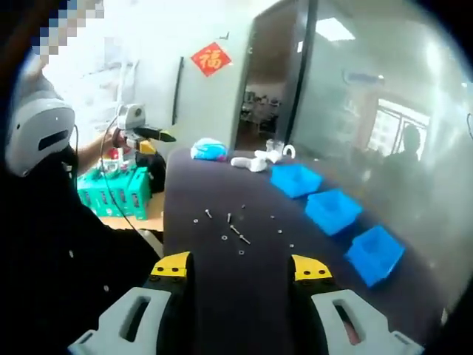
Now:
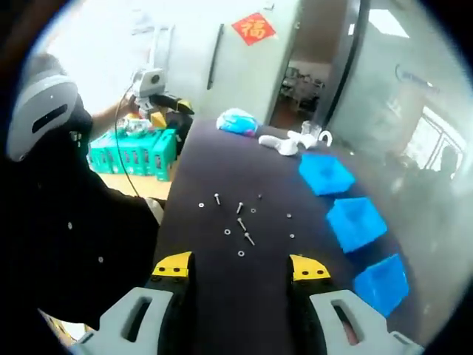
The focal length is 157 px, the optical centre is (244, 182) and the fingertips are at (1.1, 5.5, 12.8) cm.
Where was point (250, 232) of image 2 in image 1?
[244, 234]
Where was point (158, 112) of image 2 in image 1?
[146, 140]
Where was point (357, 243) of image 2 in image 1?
[339, 225]
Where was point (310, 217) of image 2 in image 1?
[291, 216]
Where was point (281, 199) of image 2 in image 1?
[262, 206]
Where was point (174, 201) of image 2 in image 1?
[171, 221]
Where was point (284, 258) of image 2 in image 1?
[286, 257]
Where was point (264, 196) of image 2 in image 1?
[247, 206]
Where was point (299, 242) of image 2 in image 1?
[288, 236]
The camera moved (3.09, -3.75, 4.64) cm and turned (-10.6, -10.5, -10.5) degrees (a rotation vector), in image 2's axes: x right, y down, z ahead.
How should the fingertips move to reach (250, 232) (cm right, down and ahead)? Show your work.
Match in image 1: (244, 234)
Lens distortion: small
Corrected for the turn = (244, 234) rotated by (10.6, 10.5, 10.5) degrees = (266, 206)
Disparity in y = 206 - 232 = -26 px
Pixels from centre = 206 - 182 = 24 px
Depth = (focal length * move down - pixels from centre * move ahead) / disparity = (157 * (-3.75) - 24 * 4.64) / (-26) = (-588.75 - 111.36) / (-26) = -700.11 / (-26) = 26.9 cm
Right of the camera: about 1.0 cm
Down from the camera: about 9.0 cm
From the fingertips = (right, down, depth) - fingertips = (1.0, 9.0, 26.9) - (1.1, 5.5, 12.8) = (-0.1, 3.5, 14.1) cm
If I closed now, would that point be between the fingertips? no
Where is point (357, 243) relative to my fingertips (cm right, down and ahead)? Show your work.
Match in image 1: (339, 225)
Lens distortion: too large to triangulate
Estimated depth: about 25.0 cm
Right of the camera: about 23.7 cm
Down from the camera: about 12.9 cm
From the fingertips = (right, down, depth) - fingertips = (23.7, 12.9, 25.0) - (1.1, 5.5, 12.8) = (22.6, 7.4, 12.2) cm
If I closed now, would that point be between the fingertips? no
